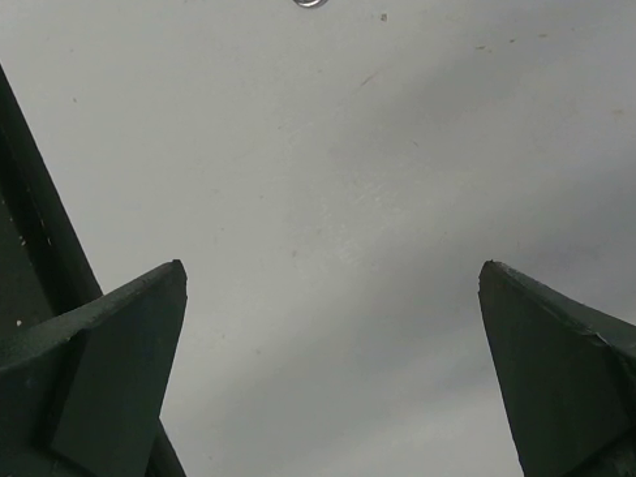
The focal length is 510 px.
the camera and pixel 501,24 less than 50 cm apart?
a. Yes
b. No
a
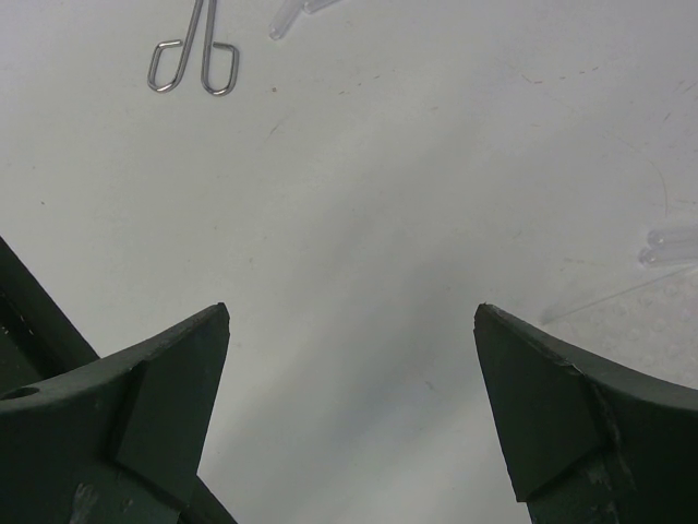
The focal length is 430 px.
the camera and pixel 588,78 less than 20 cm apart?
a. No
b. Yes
a
